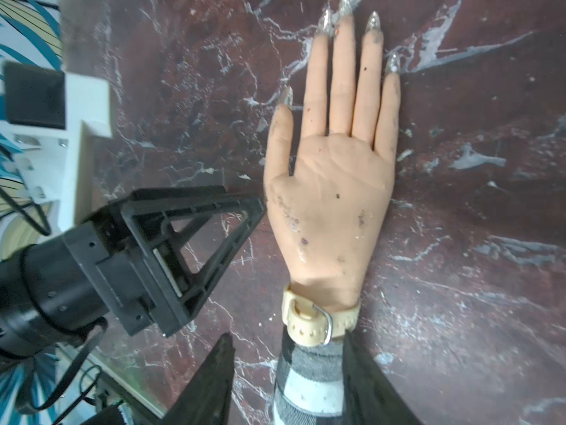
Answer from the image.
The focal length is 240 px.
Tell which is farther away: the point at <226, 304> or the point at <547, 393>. the point at <226, 304>
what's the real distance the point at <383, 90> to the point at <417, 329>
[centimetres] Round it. 16 centimeters
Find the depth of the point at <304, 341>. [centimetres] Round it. 15 centimeters
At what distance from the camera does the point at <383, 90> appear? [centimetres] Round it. 16 centimeters
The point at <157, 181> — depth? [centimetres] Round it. 32 centimeters
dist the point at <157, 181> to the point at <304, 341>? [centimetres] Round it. 27 centimeters
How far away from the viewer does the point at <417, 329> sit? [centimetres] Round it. 17 centimeters
